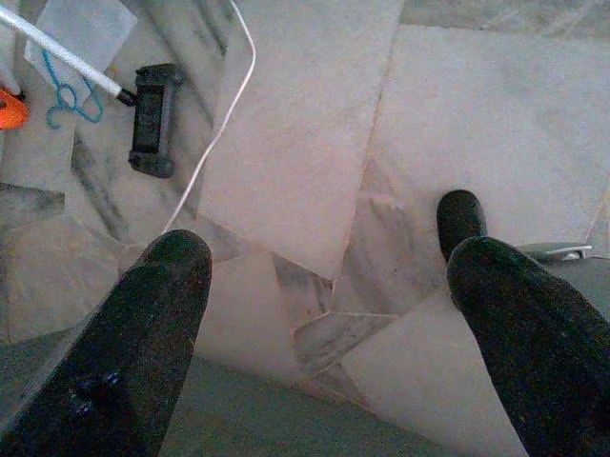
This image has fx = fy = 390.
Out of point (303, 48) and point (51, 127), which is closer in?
point (303, 48)
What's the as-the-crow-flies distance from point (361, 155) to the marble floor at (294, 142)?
4.7 inches
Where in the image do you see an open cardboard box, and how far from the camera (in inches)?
not in the image
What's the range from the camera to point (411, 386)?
26.6 inches
